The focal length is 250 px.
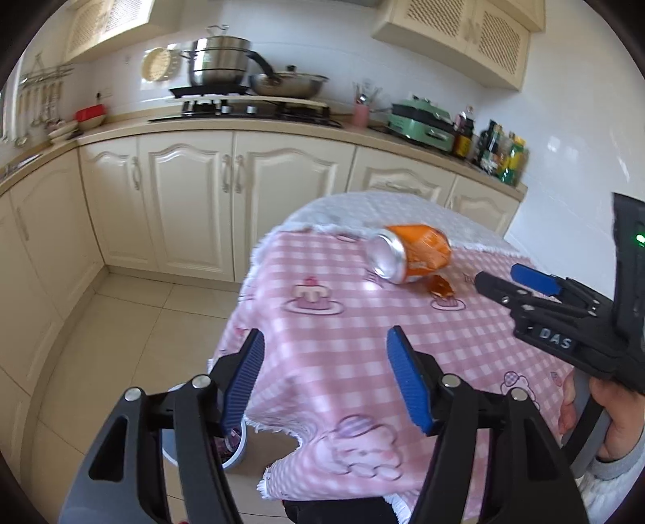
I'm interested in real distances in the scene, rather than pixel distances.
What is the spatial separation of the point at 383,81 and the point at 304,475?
4.912ft

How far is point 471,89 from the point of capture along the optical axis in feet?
3.242

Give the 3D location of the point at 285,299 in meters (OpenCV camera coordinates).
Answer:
(-0.036, 0.027, 0.228)

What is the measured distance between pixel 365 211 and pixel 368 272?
0.169 meters

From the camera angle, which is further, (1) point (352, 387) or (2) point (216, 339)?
(2) point (216, 339)

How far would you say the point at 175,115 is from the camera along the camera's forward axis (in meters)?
0.759

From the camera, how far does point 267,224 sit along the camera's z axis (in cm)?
92.0

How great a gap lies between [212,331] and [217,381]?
1016mm

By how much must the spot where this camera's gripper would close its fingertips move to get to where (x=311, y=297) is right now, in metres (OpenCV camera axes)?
(-0.013, -0.008, 0.105)

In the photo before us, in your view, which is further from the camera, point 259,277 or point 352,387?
point 259,277

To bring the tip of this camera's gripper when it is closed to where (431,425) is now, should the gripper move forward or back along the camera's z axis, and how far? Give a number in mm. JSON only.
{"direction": "back", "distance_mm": 69}

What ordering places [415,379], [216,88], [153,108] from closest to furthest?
[415,379], [216,88], [153,108]

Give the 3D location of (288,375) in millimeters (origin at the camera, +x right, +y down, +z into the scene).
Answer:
(-29, 84, 184)

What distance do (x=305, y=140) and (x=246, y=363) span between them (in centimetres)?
78.0

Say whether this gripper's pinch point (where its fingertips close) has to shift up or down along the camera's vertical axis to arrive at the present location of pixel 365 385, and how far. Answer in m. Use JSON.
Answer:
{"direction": "down", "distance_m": 0.053}

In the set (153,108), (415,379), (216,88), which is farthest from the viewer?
(153,108)

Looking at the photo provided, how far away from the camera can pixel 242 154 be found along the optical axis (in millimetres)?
741

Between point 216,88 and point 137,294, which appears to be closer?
point 216,88

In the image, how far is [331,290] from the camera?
249 mm

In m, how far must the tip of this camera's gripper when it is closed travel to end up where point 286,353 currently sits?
0.074

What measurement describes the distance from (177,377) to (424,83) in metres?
1.834

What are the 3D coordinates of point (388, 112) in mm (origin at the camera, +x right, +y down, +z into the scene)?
(343, -839, 1104)

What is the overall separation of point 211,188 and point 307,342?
32.04 inches

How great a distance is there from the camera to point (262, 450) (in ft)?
2.066

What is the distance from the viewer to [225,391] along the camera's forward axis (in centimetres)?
7.3

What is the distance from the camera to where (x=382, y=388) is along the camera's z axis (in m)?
0.171

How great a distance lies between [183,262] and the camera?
101.7 centimetres
